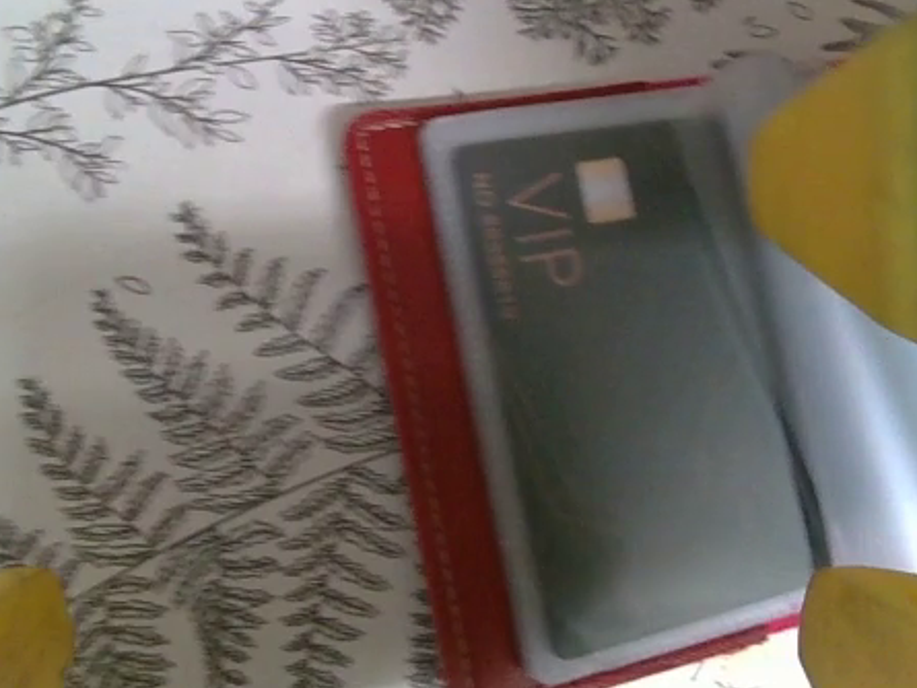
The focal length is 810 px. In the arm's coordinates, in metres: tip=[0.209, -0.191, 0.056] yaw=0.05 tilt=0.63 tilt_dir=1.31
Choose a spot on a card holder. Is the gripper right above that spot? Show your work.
Card holder: at (413, 470)
Where the gripper would land: (410, 548)
Error right in the image ≈ 0.000 m
Error up in the image ≈ 0.013 m
Image right, in the arm's axes = (cos(yaw), sin(yaw)) = (cos(0.05), sin(0.05)) = (0.999, 0.050)
Image up, in the arm's axes = (-sin(yaw), cos(yaw)) = (-0.050, 0.999)
Move = error right * image right + error up * image up = 0.000 * (0.999, 0.050) + 0.013 * (-0.050, 0.999) = (-0.001, 0.013) m
New position = tip + move = (0.209, -0.191) + (-0.001, 0.013) = (0.208, -0.178) m
Distance to move = sqrt((-0.001)^2 + 0.013^2) = 0.013 m
Lined up (within 0.02 m)? 0.013 < 0.02, so yes
